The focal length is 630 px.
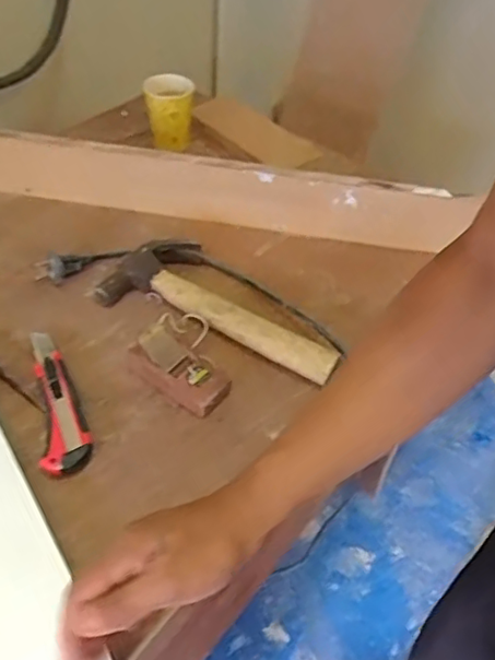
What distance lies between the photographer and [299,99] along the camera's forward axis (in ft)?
3.938

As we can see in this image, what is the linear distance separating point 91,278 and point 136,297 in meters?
0.061

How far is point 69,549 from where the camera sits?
53.4cm

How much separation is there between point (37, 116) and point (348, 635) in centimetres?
112.5

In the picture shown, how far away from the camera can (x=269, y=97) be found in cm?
155.8

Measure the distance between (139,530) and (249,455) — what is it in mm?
206

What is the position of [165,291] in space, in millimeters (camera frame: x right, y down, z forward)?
(-91, -43, 708)

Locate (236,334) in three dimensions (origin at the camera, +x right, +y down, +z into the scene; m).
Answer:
(-0.012, 0.005, 0.681)

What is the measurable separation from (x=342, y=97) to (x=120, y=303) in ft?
2.342

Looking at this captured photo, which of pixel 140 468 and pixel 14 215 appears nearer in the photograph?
pixel 140 468

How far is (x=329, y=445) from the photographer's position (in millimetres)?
427

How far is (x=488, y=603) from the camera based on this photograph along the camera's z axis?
67.2 centimetres

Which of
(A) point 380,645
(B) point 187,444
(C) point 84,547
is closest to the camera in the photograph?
(C) point 84,547

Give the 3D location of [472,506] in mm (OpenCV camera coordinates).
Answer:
(493, 386, 1383)

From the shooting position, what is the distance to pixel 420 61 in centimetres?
120.3

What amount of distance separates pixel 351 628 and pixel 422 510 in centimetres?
29.4

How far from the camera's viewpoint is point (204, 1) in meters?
1.237

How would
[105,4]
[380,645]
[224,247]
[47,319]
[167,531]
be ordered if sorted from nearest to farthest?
[167,531]
[47,319]
[224,247]
[105,4]
[380,645]

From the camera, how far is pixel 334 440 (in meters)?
0.428

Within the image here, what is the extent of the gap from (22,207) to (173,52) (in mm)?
578

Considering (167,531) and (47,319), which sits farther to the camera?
(47,319)

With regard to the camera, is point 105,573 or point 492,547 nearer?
point 105,573

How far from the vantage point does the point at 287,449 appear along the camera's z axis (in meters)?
0.432
